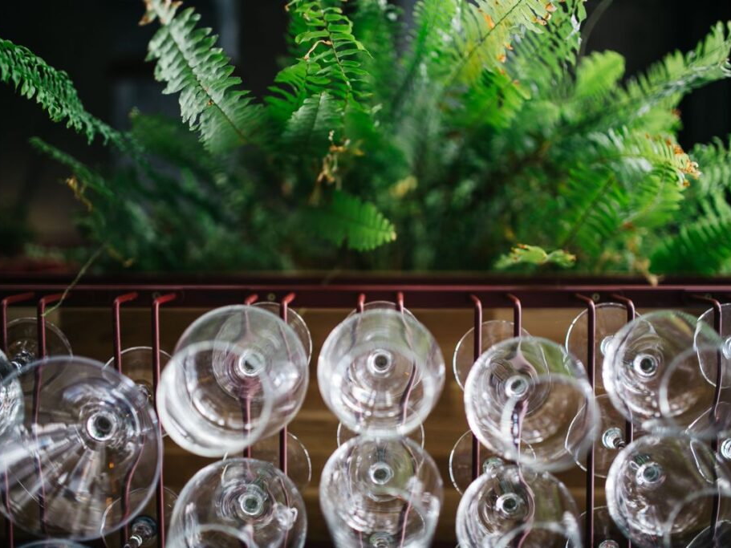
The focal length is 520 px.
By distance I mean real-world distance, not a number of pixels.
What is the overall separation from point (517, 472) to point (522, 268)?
0.34 m

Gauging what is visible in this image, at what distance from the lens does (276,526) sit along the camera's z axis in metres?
0.51

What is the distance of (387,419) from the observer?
494mm

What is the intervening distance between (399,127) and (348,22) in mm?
373

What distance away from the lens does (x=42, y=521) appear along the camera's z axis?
51 centimetres

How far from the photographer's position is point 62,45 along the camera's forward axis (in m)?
2.07

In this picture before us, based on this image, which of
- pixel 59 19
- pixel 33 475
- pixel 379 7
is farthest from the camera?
pixel 59 19

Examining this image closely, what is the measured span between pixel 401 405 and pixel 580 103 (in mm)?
634

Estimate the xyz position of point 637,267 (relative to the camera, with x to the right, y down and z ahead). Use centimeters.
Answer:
(41, -1, 77)

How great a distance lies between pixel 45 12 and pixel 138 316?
2.02 metres

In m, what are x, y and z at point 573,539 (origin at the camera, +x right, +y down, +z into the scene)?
(0.21, 0.26, 0.51)

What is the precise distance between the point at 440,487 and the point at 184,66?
488 millimetres

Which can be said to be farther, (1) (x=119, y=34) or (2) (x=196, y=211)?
(1) (x=119, y=34)

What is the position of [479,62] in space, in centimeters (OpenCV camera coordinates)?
(14, -26, 63)

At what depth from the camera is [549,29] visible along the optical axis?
65cm

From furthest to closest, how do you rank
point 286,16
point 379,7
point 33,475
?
point 286,16 > point 379,7 > point 33,475

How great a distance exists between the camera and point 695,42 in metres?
1.38

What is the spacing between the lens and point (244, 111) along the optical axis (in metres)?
0.58

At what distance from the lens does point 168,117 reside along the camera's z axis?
2.70ft

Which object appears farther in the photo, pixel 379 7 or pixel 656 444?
pixel 379 7

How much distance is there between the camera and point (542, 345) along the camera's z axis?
0.50 m

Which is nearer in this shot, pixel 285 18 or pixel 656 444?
pixel 656 444

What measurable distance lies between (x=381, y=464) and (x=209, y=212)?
0.61m
